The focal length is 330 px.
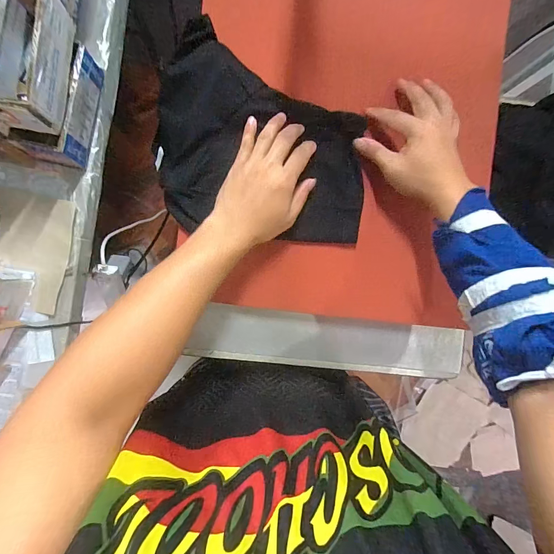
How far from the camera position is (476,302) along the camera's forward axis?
320 millimetres

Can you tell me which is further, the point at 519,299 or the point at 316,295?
the point at 316,295

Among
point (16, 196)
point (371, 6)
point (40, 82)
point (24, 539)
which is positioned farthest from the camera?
point (16, 196)

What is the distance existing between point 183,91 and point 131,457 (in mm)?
382

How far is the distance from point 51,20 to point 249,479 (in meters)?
0.540

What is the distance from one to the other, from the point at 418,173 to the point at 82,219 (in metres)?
0.500

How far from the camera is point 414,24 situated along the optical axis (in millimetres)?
436

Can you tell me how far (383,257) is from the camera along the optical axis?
441mm

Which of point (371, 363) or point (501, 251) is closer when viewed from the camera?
point (501, 251)

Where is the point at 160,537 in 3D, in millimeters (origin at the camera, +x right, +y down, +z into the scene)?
(-66, 146, 187)

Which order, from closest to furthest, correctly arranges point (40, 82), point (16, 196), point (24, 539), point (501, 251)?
1. point (24, 539)
2. point (501, 251)
3. point (40, 82)
4. point (16, 196)

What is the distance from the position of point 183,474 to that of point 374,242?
1.098 feet

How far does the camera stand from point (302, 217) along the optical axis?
1.407ft

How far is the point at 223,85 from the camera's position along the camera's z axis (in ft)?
1.301

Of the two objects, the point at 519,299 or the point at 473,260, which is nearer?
the point at 519,299

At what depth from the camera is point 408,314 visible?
446mm

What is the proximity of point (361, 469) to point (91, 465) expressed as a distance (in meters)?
0.192

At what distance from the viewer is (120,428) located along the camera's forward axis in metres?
0.251

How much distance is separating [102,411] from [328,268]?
11.66 inches

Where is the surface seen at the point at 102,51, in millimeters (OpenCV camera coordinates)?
(-281, -364, 529)

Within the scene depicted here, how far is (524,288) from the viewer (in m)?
0.286

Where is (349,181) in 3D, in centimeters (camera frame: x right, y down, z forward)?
(9.2, -12.2, 42.2)

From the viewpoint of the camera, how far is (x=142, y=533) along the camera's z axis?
18.7 centimetres
